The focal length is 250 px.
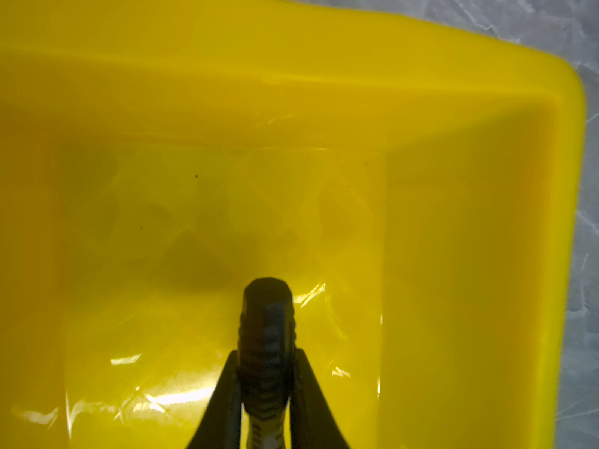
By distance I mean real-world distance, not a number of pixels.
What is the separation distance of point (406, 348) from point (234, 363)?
0.09 metres

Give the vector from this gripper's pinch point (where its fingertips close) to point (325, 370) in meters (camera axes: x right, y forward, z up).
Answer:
(0.025, 0.050, -0.027)

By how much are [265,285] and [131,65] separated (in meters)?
0.06

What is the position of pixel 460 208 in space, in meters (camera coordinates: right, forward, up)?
(0.058, 0.101, 0.006)

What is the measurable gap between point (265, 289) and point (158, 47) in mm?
59

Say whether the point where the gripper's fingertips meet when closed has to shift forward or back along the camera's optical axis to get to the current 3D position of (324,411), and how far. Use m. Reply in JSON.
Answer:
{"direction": "back", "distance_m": 0.032}

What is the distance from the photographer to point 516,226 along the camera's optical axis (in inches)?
3.33

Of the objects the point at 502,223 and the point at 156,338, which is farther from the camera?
the point at 156,338

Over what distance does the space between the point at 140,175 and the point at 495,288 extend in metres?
0.14

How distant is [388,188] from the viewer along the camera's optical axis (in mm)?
140

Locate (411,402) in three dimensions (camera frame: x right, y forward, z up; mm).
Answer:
(53, 129, -80)

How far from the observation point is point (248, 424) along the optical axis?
61 mm

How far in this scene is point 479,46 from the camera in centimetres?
6.6

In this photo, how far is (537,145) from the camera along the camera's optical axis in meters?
0.08

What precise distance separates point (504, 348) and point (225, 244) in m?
0.11

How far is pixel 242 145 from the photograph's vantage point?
11.6 cm

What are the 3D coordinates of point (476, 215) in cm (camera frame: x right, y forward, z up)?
(6.1, 9.6, 0.3)

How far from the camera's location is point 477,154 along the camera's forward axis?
0.307 ft

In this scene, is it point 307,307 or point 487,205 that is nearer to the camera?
point 487,205

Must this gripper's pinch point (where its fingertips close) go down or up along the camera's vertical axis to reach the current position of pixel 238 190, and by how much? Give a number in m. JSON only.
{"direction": "up", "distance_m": 0.065}

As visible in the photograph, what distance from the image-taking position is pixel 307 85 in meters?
0.06

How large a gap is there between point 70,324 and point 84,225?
0.140 ft

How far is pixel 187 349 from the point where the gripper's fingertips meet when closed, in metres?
0.05

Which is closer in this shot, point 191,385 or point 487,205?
point 487,205

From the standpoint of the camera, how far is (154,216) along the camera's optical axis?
10.9 cm
